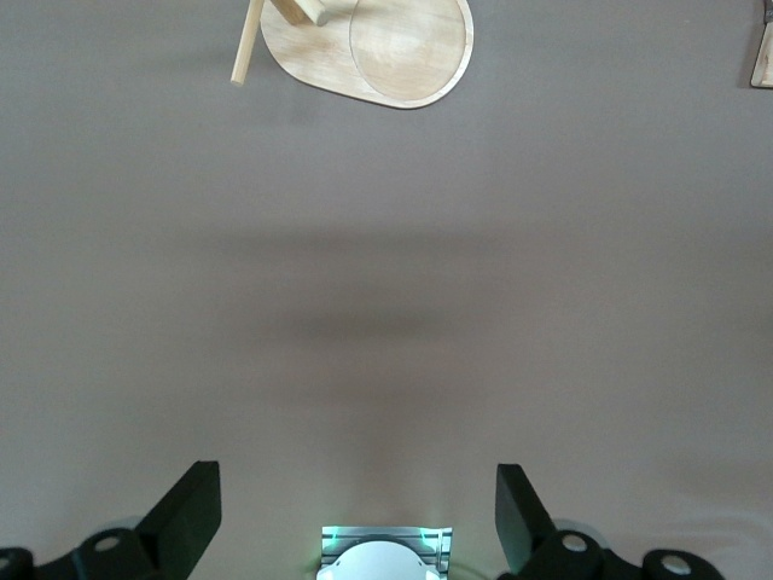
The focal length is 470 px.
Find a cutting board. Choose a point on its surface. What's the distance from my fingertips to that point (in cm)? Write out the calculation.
Where the fingertips would meet: pixel (360, 472), depth ≈ 16.4 cm
Cutting board: pixel (393, 53), depth ≈ 48.2 cm
Forward = object depth - fingertip depth = 48.2 - 16.4 = 31.8 cm
Right of the fingertips ≈ 1.3 cm
Down from the fingertips ≈ -31.2 cm
Distance = sqrt(forward^2 + right^2 + down^2) = sqrt(31.8^2 + 1.3^2 + (-31.2)^2) = 44.6 cm
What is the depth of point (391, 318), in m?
0.585
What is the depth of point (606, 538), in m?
0.719
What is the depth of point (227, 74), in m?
0.488
